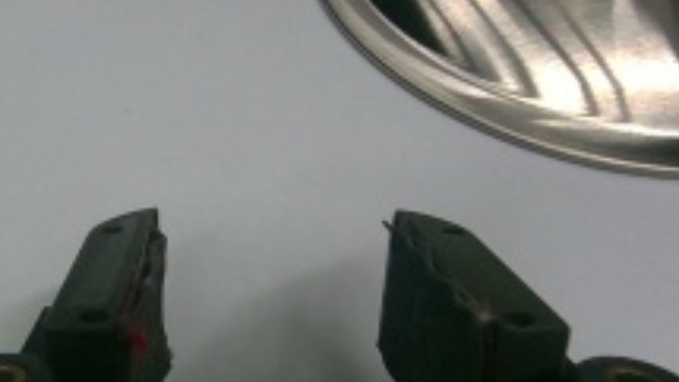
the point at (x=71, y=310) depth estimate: 67 millimeters
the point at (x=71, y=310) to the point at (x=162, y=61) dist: 98 millimeters
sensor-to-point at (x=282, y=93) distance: 153 millimeters
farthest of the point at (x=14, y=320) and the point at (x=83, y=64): The point at (x=83, y=64)
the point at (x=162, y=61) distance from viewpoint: 155 millimeters
